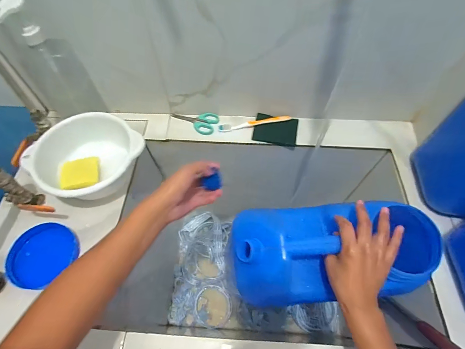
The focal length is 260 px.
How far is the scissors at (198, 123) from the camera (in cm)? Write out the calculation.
Edges: (171, 116), (218, 116)
Physical size across the view ≈ 11.9 cm
Apparent size = 218 - 171 = 47 px
Depth = focal length · physical size / apparent size = 260 · 11.9 / 47 = 65.8 cm
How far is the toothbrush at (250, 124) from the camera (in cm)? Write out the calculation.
Edges: (218, 129), (292, 118)
Physical size across the view ≈ 18.1 cm
Apparent size = √((292 - 218)² + (129 - 118)²) = 75 px
Depth = focal length · physical size / apparent size = 260 · 18.1 / 75 = 62.7 cm
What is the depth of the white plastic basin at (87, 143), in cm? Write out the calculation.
Edges: (21, 156), (139, 155)
Physical size across the view ≈ 24.4 cm
Apparent size = √((139 - 21)² + (156 - 155)²) = 118 px
Depth = focal length · physical size / apparent size = 260 · 24.4 / 118 = 53.8 cm
